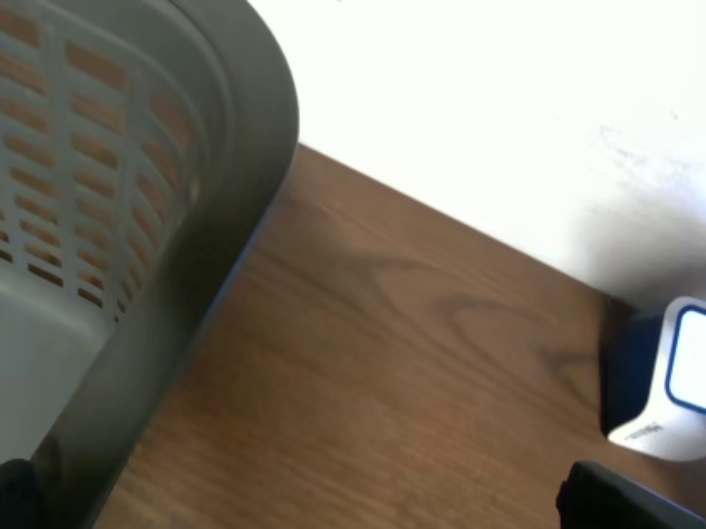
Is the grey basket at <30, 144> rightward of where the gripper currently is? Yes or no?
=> No
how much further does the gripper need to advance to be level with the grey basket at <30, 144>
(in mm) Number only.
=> 179
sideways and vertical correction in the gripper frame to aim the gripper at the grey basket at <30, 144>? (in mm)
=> left by 118, then up by 29
